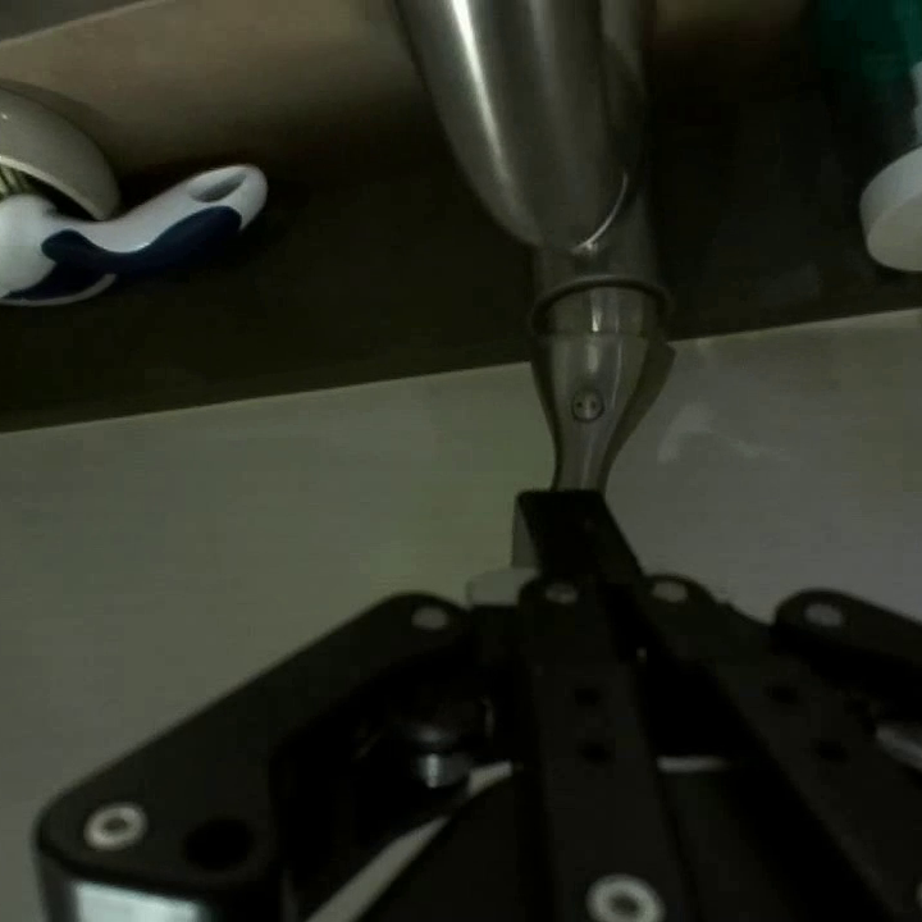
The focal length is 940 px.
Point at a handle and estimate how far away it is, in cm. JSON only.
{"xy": [137, 245], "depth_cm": 43.1}
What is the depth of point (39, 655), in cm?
47.6
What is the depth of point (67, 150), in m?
0.43
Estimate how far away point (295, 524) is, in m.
0.46
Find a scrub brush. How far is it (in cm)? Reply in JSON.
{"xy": [0, 234], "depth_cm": 43.2}
